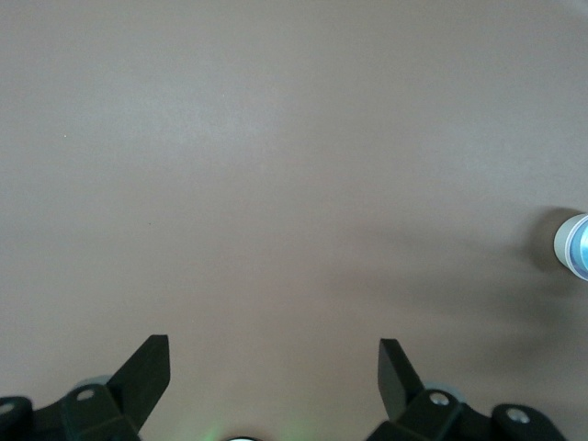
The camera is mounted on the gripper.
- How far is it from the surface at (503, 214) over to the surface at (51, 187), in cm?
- I'd say 79.8 cm.
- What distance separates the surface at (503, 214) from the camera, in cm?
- 61.4 cm from the camera.
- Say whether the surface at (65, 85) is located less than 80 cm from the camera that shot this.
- yes
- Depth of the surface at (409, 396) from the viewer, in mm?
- About 114 mm from the camera.
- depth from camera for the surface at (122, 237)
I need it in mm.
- Close to 640 mm.
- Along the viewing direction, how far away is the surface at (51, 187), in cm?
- It's 63.0 cm away.
